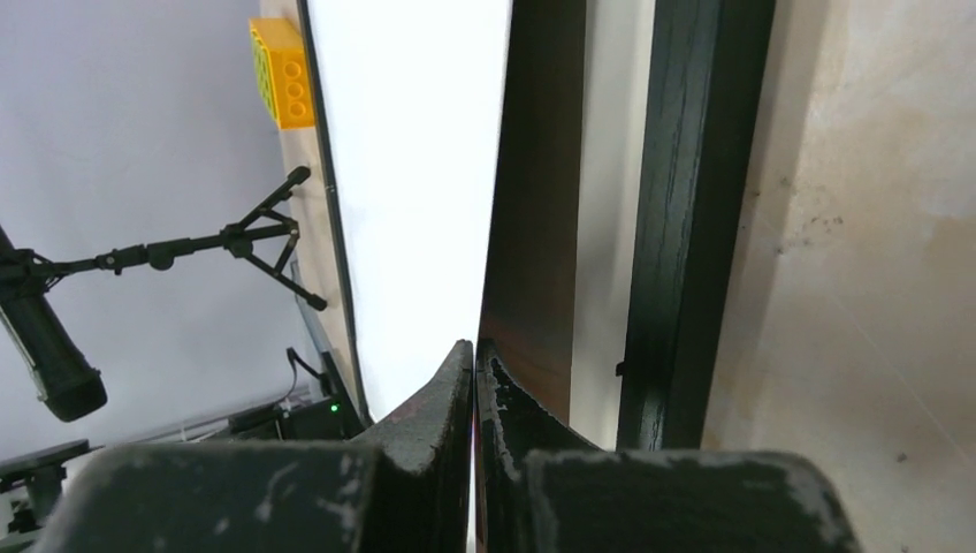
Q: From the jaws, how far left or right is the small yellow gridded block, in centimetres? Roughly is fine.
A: 16 to the left
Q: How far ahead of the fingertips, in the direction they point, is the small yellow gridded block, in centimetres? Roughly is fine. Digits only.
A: 31
